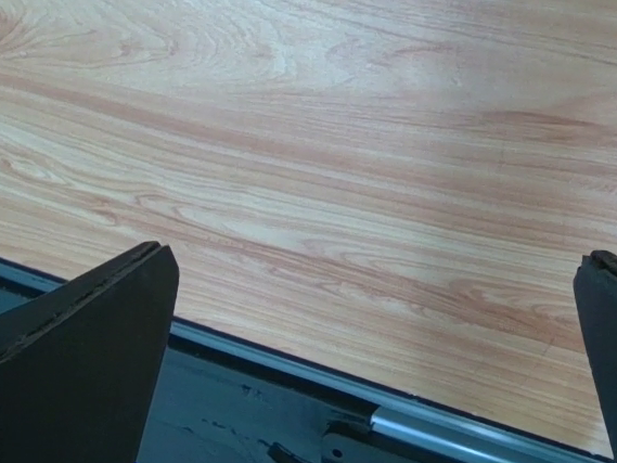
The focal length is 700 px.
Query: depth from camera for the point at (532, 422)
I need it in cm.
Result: 34.1
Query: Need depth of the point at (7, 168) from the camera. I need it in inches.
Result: 16.7
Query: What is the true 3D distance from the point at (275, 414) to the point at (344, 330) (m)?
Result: 0.086
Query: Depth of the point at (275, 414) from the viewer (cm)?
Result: 42.2
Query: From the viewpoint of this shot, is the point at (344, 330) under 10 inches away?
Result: no
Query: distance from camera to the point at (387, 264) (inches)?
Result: 13.1
